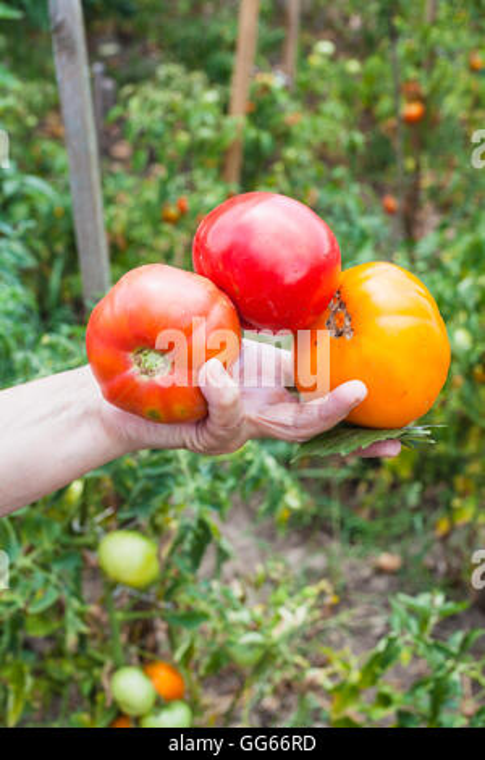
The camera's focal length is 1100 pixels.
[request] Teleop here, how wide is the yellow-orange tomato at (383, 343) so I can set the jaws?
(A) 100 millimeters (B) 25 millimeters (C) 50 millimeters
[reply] A
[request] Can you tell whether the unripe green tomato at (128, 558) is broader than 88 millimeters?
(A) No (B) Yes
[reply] A
